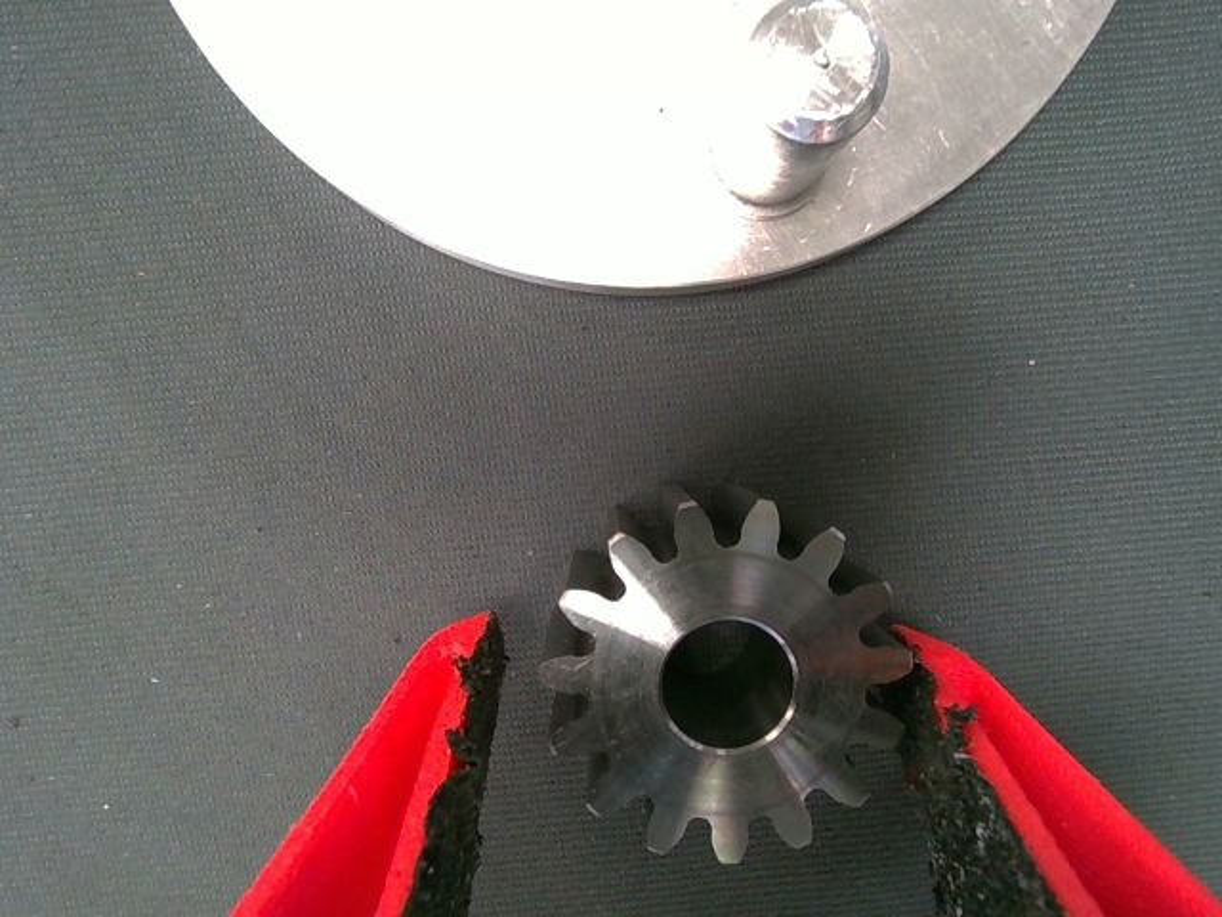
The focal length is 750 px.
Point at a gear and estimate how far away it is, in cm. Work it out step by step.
Pixel: (728, 673)
Opposite edges: (703, 819), (751, 505)
Size in the image = √((751 − 703)² + (819 − 505)²) = 318 px
True size ≈ 3.5 cm
Distance from the camera = focal length × true size / size in the image = 750 × 3.5 / 318 = 8.3 cm
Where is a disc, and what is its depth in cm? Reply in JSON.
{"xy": [527, 134], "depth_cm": 9.6}
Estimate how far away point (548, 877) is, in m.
0.108
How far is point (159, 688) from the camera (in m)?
0.105
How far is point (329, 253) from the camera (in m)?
0.102
